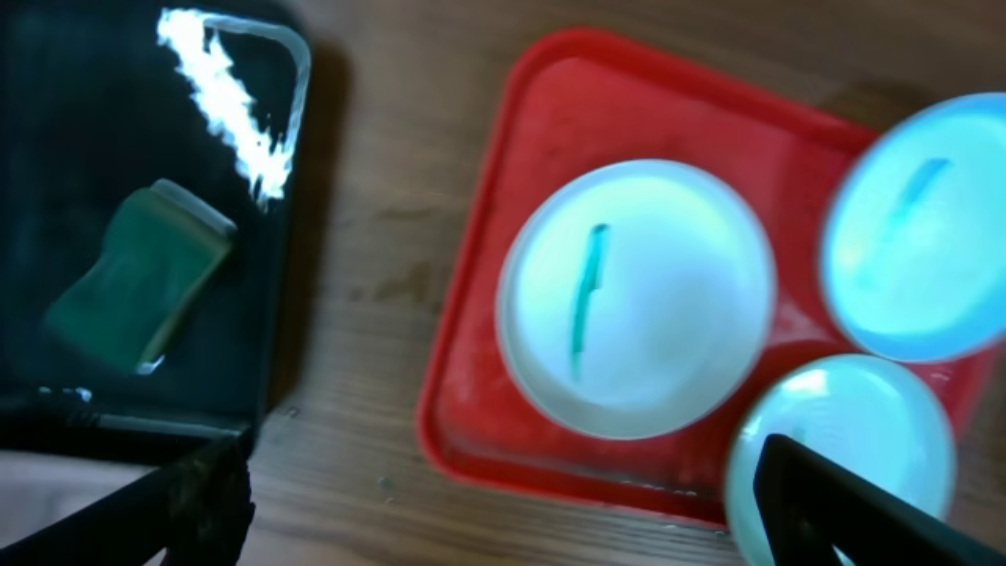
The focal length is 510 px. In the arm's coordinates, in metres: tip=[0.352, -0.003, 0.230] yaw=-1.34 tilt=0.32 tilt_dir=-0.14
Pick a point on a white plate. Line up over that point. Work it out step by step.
White plate: at (637, 291)
Spot straight below the gripper: (459, 279)
Offset right in the image ~ 0.121 m
Offset up in the image ~ -0.011 m
Image right, in the arm's axes = (cos(yaw), sin(yaw)) = (cos(-1.34), sin(-1.34)) = (0.229, -0.973)
Image up, in the arm's axes = (-sin(yaw), cos(yaw)) = (0.973, 0.229)
Move = offset right * image right + offset up * image up = 0.121 * (0.229, -0.973) + (-0.011) * (0.973, 0.229) = (0.017, -0.120) m
Target = tip + move = (0.352, -0.003) + (0.017, -0.120) = (0.369, -0.123) m
Length of the move = sqrt(0.017**2 + (-0.120)**2) = 0.121 m
Lined up before moving (within 0.02 m)? 0.121 >= 0.02, so no
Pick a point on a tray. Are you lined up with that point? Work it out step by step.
Tray: at (609, 102)
Spot straight below the gripper: (459, 279)
Offset right in the image ~ 0.096 m
Offset up in the image ~ 0.110 m
Image right, in the arm's axes = (cos(yaw), sin(yaw)) = (cos(-1.34), sin(-1.34)) = (0.229, -0.973)
Image up, in the arm's axes = (-sin(yaw), cos(yaw)) = (0.973, 0.229)
Move = offset right * image right + offset up * image up = 0.096 * (0.229, -0.973) + 0.110 * (0.973, 0.229) = (0.129, -0.068) m
Target = tip + move = (0.352, -0.003) + (0.129, -0.068) = (0.481, -0.071) m
Length of the move = sqrt(0.129**2 + (-0.068)**2) = 0.146 m
Lined up (within 0.02 m)? 0.146 >= 0.02, so no
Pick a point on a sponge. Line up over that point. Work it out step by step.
Sponge: at (113, 316)
Spot straight below the gripper: (459, 279)
Offset right in the image ~ -0.194 m
Offset up in the image ~ -0.017 m
Image right, in the arm's axes = (cos(yaw), sin(yaw)) = (cos(-1.34), sin(-1.34)) = (0.229, -0.973)
Image up, in the arm's axes = (-sin(yaw), cos(yaw)) = (0.973, 0.229)
Move = offset right * image right + offset up * image up = -0.194 * (0.229, -0.973) + (-0.017) * (0.973, 0.229) = (-0.061, 0.185) m
Target = tip + move = (0.352, -0.003) + (-0.061, 0.185) = (0.291, 0.182) m
Length of the move = sqrt((-0.061)**2 + 0.185**2) = 0.195 m
Lined up before moving (within 0.02 m)? 0.195 >= 0.02, so no
